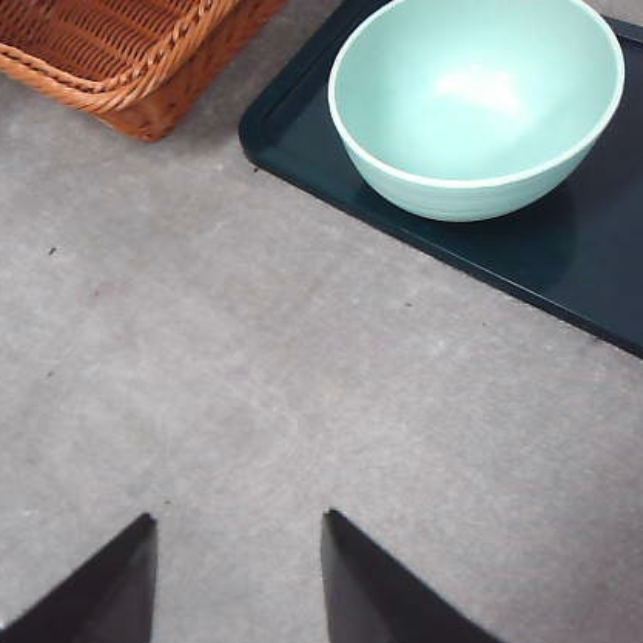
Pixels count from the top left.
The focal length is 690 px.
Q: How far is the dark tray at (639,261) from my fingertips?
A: 26.5 centimetres
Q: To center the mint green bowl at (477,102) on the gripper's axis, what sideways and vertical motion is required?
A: right 12.2 centimetres / up 7.0 centimetres
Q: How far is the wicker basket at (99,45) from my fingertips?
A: 40.6 centimetres
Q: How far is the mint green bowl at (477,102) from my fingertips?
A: 31.0 centimetres
